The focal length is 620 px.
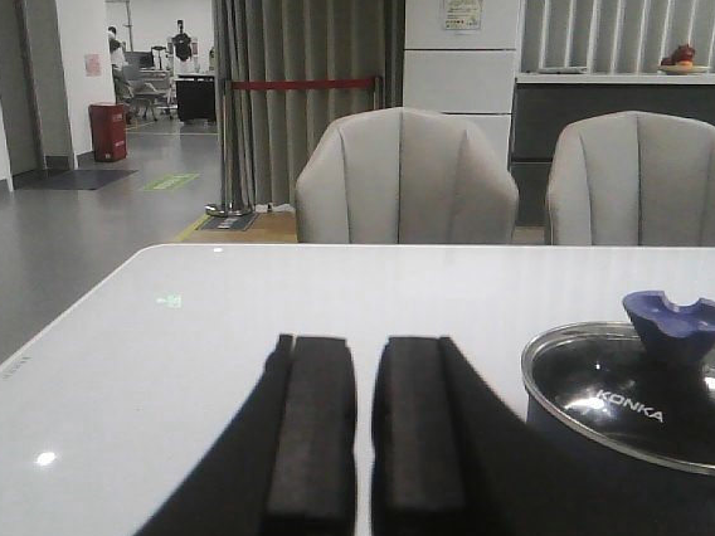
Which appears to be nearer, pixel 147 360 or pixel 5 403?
pixel 5 403

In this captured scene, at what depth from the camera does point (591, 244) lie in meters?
1.345

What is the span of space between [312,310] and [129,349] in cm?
19.7

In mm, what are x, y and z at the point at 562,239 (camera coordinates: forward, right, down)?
(1288, 428, -60)

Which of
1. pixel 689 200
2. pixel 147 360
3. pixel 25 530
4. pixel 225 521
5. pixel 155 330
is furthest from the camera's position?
pixel 689 200

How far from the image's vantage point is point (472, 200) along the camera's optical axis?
134.3 cm

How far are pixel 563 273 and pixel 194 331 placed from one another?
480 mm

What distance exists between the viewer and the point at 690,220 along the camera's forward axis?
134.4 cm

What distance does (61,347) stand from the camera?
60.8cm

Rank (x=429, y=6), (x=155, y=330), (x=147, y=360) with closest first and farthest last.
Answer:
1. (x=147, y=360)
2. (x=155, y=330)
3. (x=429, y=6)

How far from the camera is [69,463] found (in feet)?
1.455

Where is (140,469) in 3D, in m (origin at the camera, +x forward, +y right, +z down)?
(0.438, -0.149, 0.138)

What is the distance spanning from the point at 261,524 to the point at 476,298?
679mm

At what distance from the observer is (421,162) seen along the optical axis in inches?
54.99

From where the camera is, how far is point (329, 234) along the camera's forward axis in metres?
1.344

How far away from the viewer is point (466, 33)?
3070 millimetres

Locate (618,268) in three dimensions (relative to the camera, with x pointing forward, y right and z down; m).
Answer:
(0.840, 0.355, 0.001)

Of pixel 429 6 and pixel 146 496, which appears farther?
pixel 429 6

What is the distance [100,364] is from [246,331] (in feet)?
0.460

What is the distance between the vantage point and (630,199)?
53.98 inches

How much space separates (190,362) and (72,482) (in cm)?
17.0

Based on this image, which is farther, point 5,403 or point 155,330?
point 155,330

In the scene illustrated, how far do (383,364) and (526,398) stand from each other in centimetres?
44.6
